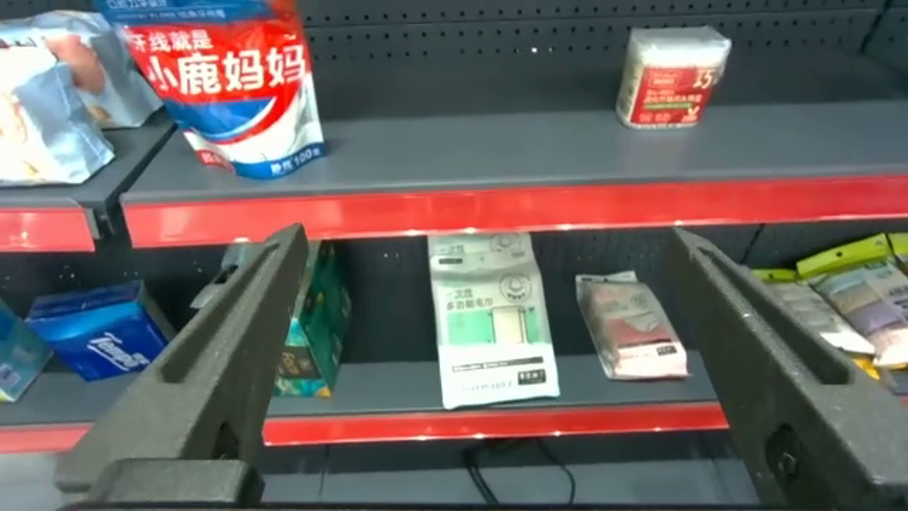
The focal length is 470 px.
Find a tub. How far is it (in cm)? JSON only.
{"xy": [671, 78], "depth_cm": 45.1}
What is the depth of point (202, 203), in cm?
43.3
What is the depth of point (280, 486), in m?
1.003
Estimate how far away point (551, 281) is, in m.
0.871
